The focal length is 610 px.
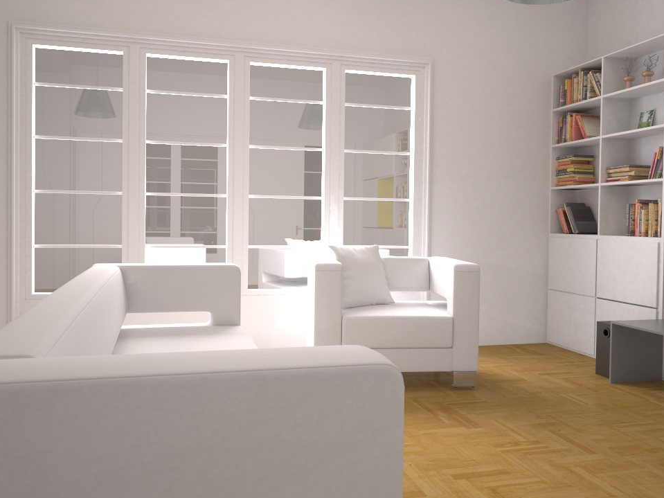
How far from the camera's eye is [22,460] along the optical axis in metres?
0.96

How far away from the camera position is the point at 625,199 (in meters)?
5.10

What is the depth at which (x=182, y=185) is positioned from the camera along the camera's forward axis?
4.84m

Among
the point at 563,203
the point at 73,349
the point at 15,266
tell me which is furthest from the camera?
the point at 563,203

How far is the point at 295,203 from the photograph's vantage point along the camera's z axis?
5.09 meters

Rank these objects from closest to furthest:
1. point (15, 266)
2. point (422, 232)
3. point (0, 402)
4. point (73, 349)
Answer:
point (0, 402) < point (73, 349) < point (15, 266) < point (422, 232)

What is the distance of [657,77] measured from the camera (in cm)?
480

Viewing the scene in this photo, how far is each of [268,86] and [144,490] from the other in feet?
14.2

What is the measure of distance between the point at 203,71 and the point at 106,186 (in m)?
1.18

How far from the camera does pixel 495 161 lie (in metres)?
5.52

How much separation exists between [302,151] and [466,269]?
182 cm

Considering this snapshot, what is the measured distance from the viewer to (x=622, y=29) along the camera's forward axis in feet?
17.3

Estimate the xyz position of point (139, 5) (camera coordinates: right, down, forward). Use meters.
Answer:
(-1.47, -1.86, 4.65)

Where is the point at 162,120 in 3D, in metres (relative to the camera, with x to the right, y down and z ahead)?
(-1.33, -1.00, 4.78)

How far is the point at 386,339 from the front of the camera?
3977 mm

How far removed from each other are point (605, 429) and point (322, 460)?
9.07 ft

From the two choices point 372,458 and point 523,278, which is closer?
point 372,458

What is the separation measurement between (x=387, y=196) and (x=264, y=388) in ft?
14.3

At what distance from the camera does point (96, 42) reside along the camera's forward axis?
15.0 ft

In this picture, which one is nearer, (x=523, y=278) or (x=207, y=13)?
(x=207, y=13)

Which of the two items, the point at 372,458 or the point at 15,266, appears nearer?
the point at 372,458

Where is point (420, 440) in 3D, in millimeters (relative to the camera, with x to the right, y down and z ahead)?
(450, 969, 3141)

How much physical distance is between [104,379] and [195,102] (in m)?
4.14
